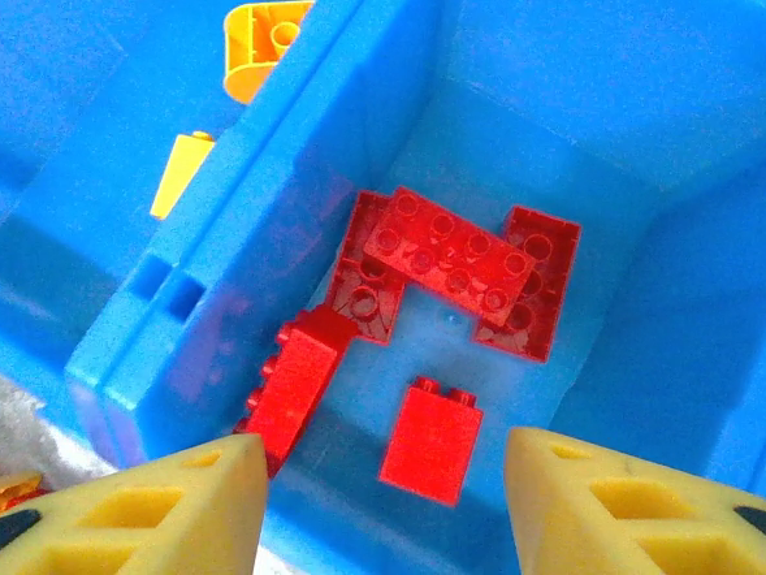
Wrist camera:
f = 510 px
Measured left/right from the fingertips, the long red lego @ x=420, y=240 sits 1.6 centimeters right.
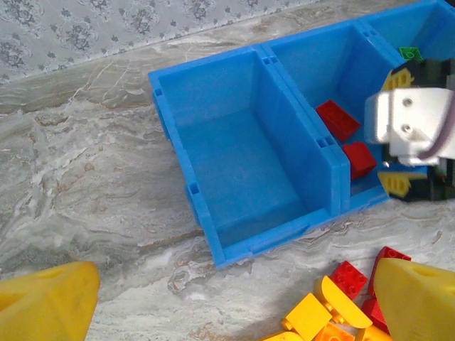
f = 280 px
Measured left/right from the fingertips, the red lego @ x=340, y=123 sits 16.0 centimeters right.
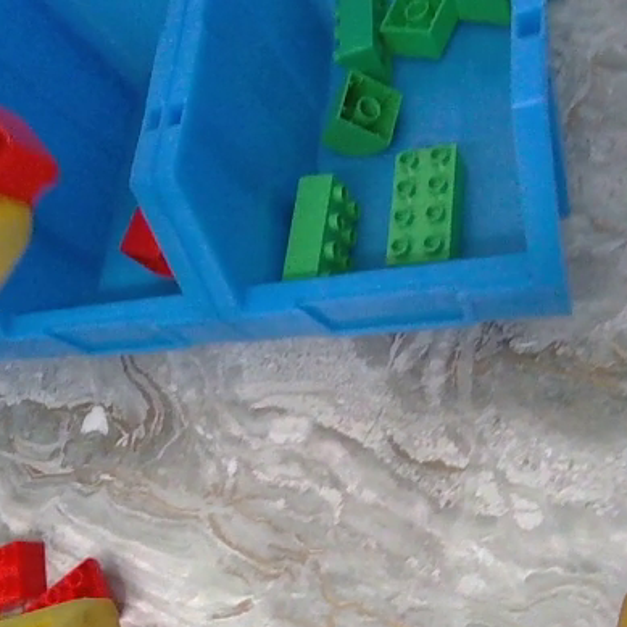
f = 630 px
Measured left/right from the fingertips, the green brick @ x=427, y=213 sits 3.1 centimeters right.
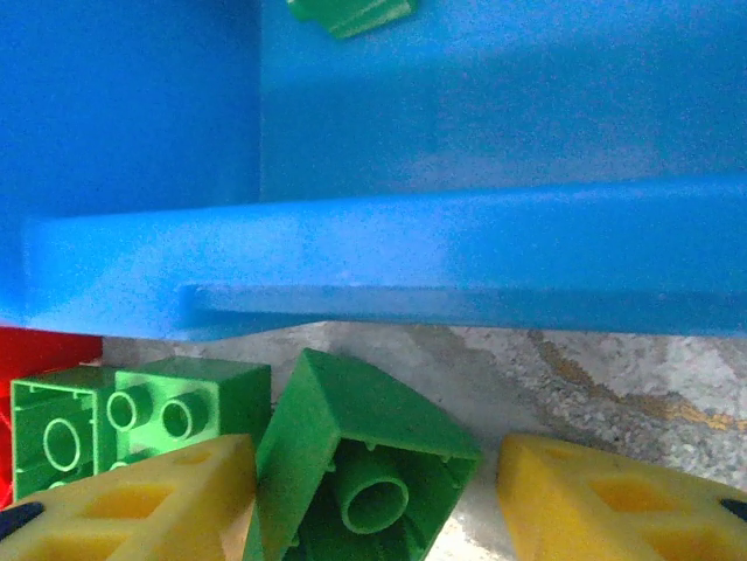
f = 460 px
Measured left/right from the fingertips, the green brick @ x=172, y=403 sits 4.5 centimeters left.
